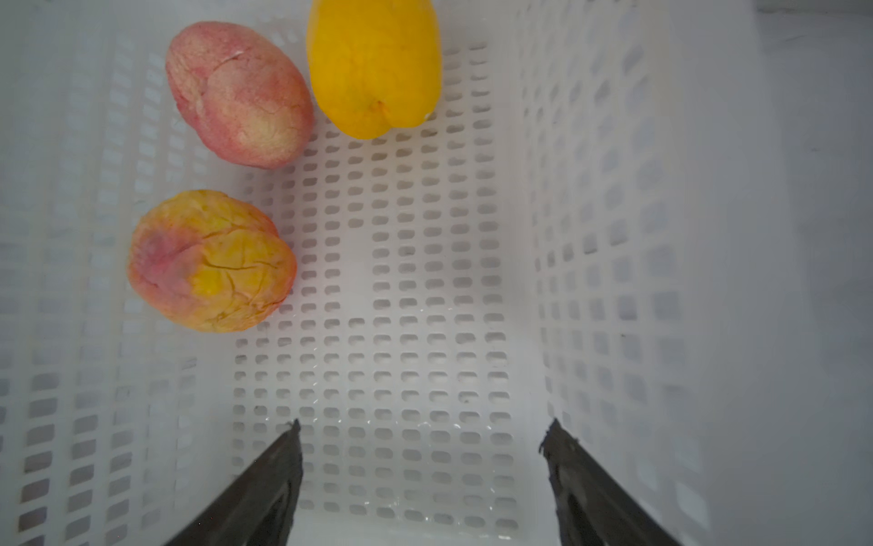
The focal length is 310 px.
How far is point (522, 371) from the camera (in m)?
0.161
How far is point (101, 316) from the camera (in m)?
0.164
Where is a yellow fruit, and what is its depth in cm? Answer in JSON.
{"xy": [371, 40], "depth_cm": 13.2}
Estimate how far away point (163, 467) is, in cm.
18.8
